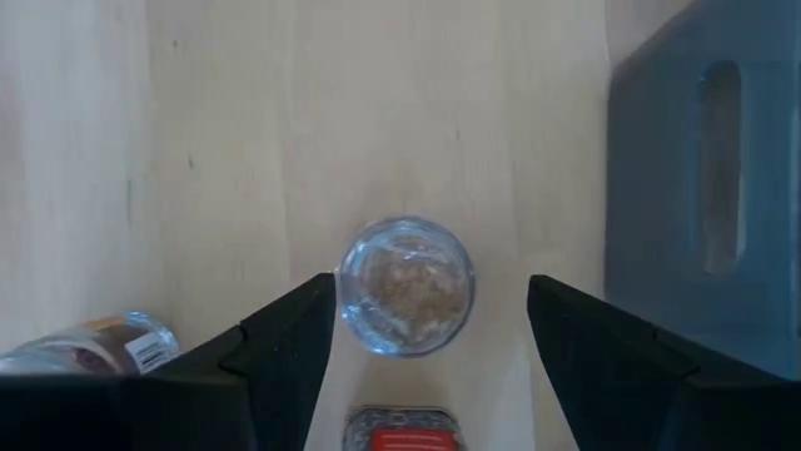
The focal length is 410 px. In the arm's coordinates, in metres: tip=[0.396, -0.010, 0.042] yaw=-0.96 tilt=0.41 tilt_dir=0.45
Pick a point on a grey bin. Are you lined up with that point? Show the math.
Grey bin: pixel (705, 144)
Where the gripper would land: (414, 275)
Error right in the image: about 0.080 m
Error up in the image: about 0.043 m
Image right, in the arm's axes = (cos(yaw), sin(yaw)) = (cos(-0.96), sin(-0.96)) = (0.574, -0.819)
Image up, in the arm's axes = (-sin(yaw), cos(yaw)) = (0.819, 0.574)
Move = error right * image right + error up * image up = 0.080 * (0.574, -0.819) + 0.043 * (0.819, 0.574) = (0.081, -0.041) m
Goal = tip + move = (0.396, -0.010) + (0.081, -0.041) = (0.477, -0.051) m
Length of the move = sqrt(0.081^2 + (-0.041)^2) = 0.091 m
Lined up (within 0.02 m)? 0.091 >= 0.02, so no
